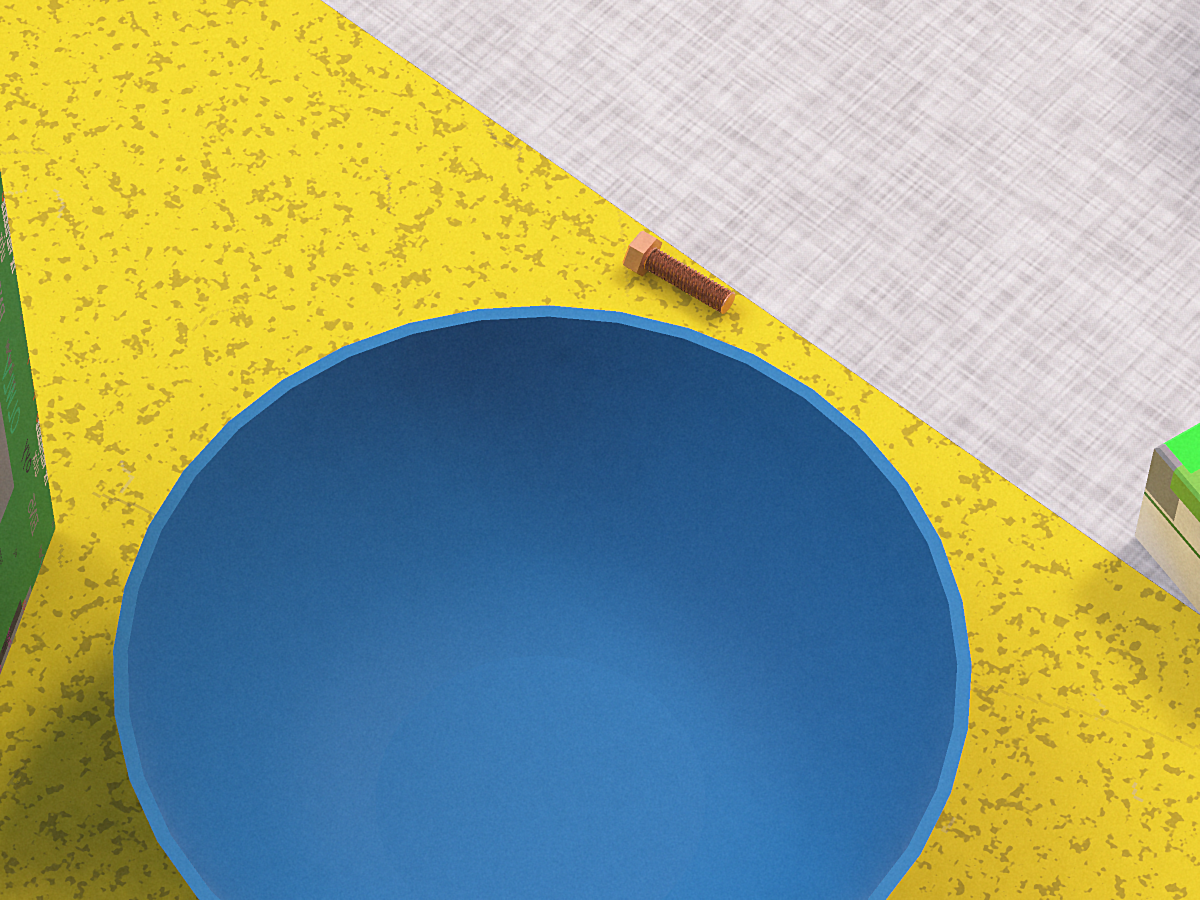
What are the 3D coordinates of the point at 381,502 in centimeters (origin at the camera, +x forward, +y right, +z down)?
(99.4, -4.8, 1.2)

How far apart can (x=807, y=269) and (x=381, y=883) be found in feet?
0.63

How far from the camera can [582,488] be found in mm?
1002

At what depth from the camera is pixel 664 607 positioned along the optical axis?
100.2 cm

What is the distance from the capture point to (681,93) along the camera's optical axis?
3.586 feet

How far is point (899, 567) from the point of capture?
3.154 feet

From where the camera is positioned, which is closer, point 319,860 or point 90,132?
point 319,860

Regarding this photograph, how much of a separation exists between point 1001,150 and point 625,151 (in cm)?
9.1

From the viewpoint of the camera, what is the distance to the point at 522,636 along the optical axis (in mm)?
1003

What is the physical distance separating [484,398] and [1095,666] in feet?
0.49

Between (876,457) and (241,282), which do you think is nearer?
(876,457)

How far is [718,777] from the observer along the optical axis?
0.98 meters

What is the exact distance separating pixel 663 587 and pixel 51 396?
0.15 m

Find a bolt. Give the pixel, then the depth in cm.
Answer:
[675,272], 105.6 cm

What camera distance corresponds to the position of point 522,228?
42.14 inches

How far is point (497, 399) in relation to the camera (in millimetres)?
992

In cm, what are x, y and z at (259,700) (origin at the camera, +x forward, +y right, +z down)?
(97.6, -7.4, 5.4)
